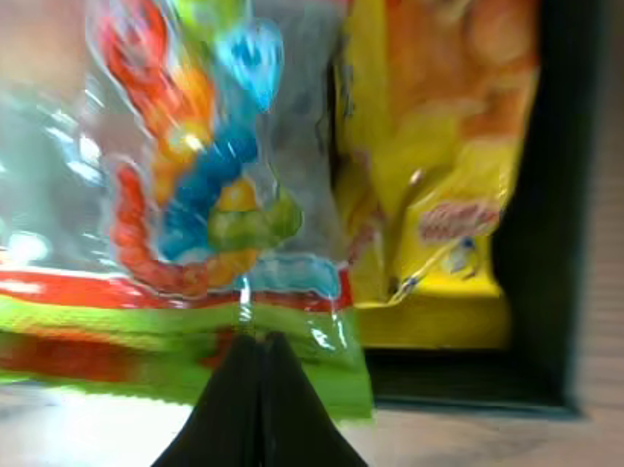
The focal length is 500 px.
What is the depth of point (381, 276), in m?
0.126
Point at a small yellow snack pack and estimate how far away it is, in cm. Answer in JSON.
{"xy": [440, 70], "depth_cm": 11.3}
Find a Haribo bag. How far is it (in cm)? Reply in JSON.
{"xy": [78, 206], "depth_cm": 10.8}
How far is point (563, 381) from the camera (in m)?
0.115
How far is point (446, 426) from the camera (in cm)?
19.3
